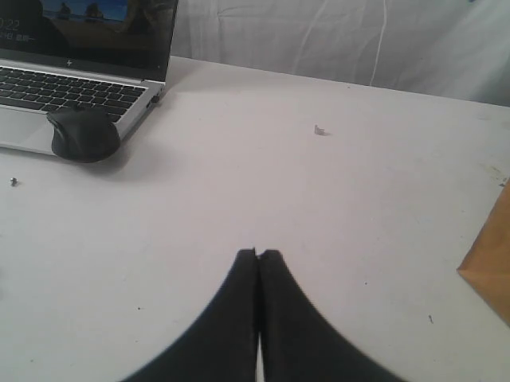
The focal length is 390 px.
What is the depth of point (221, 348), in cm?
6.8
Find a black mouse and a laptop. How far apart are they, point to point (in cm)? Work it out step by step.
Black mouse: at (84, 134), depth ≈ 40.8 cm
Laptop: at (76, 76), depth ≈ 56.3 cm
Offset across the image ≈ 12.5 cm
Depth offset = 56.3 - 40.8 = 15.5 cm
Straight-line distance = sqrt(offset across the image^2 + depth offset^2) = sqrt(12.5^2 + 15.5^2) = 19.9 cm
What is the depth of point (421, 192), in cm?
44.8
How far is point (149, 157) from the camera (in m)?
0.452
